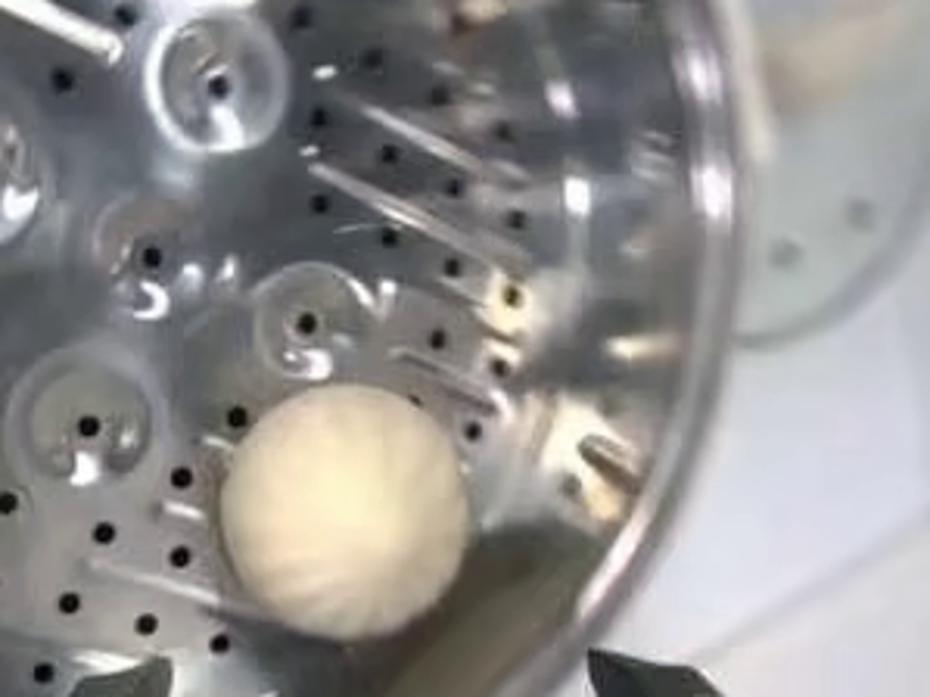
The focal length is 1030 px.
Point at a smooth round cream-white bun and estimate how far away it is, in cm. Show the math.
Location: (343, 490)
Opposite edges: (345, 387), (345, 639)
Size in the image = 639 - 387 = 252 px
Actual size: about 7.0 cm
Distance = focal length * actual size / size in the image = 1030 * 7.0 / 252 = 28.6 cm
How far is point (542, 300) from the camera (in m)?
0.319
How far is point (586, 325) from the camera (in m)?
0.312
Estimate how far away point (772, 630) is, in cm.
57.8
